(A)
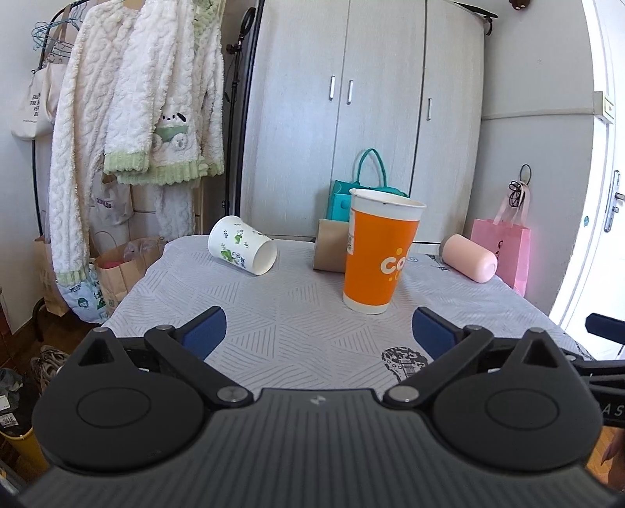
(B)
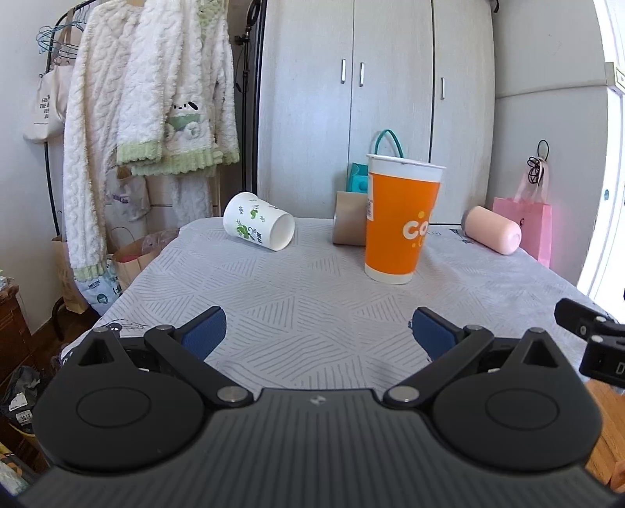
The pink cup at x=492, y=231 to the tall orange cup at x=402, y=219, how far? 25.8 cm
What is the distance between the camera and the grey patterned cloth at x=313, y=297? 28.6 cm
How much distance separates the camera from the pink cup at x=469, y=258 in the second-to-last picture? 46.9 cm
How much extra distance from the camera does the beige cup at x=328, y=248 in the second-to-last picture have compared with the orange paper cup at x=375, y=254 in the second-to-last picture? 9.8 cm
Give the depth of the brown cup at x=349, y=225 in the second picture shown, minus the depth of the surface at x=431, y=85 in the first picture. -67.4 cm
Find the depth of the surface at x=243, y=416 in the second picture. 5.2 cm
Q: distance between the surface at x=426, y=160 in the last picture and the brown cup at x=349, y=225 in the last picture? 91.1 cm
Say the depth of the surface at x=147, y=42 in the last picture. 49.6 cm
